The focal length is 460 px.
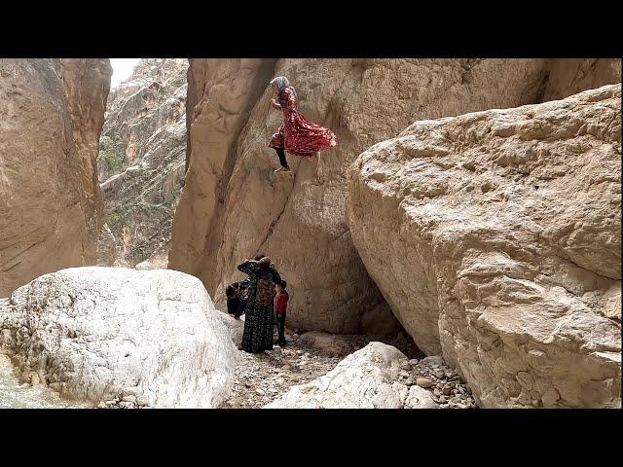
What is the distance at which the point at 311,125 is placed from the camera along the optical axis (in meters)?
6.84

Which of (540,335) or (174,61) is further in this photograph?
(174,61)

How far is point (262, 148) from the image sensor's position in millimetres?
8508

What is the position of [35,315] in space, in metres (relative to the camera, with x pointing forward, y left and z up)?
(4.22, 2.55, -0.76)

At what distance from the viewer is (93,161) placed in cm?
1181

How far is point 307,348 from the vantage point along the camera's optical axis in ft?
21.2

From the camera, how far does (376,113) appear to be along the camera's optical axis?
747 cm

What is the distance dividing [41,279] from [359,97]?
5315mm

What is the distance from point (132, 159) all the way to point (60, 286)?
86.1 ft

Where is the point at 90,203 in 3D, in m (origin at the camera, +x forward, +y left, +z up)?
(11.62, 5.62, 0.75)

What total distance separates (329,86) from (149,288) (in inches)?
186

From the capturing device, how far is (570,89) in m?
6.66

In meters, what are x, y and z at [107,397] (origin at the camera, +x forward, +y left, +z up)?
(3.65, 1.63, -1.31)

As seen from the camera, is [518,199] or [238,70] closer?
[518,199]

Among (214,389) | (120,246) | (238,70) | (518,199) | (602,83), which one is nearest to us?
(518,199)

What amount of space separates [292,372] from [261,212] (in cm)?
362

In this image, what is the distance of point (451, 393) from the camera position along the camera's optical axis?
3736 millimetres

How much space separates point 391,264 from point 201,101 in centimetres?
809

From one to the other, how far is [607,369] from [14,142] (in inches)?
366

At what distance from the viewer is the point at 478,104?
733cm

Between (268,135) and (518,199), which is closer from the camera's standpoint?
(518,199)

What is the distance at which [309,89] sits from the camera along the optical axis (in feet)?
26.1

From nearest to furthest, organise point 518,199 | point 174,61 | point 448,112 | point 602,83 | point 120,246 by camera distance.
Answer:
point 518,199 → point 602,83 → point 448,112 → point 120,246 → point 174,61
